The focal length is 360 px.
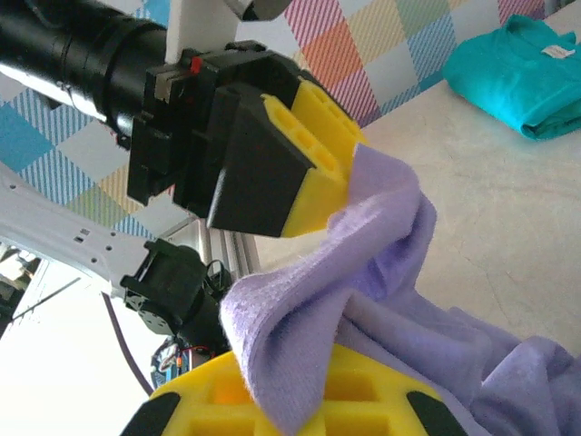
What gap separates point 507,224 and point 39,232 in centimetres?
48.2

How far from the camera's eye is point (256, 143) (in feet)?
0.440

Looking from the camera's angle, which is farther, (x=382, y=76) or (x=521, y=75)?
(x=382, y=76)

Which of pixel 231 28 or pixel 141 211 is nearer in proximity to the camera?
pixel 231 28

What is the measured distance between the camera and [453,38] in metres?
0.646

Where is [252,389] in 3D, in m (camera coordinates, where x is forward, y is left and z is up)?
(0.064, 0.006, -0.030)

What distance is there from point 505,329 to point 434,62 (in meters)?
0.534

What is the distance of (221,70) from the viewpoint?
5.46 inches

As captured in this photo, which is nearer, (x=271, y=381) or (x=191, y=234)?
(x=271, y=381)

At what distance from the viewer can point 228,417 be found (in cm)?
5.8

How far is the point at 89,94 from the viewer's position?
0.168 meters

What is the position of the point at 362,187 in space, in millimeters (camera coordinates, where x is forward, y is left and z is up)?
(123, -26, 11)

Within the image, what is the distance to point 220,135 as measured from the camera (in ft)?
0.462

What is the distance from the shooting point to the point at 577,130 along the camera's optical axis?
408mm

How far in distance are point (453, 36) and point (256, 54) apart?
24.57 inches

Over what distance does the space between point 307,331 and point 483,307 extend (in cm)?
31.8

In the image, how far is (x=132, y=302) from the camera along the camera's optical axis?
377mm
